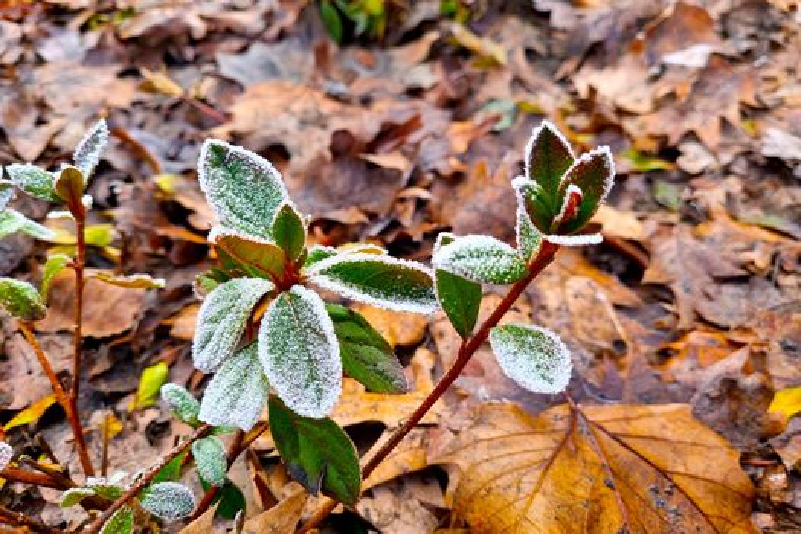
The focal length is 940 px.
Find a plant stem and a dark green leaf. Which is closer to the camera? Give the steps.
Plant stem: pixel (60, 397), depth ≈ 26.4 cm
Dark green leaf: pixel (316, 453), depth ≈ 23.8 cm
Depths: 23.8 < 26.4
Answer: dark green leaf
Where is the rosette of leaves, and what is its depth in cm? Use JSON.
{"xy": [290, 321], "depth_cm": 21.9}
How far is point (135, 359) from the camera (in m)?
0.353
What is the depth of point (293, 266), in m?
0.223
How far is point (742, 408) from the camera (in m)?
0.305
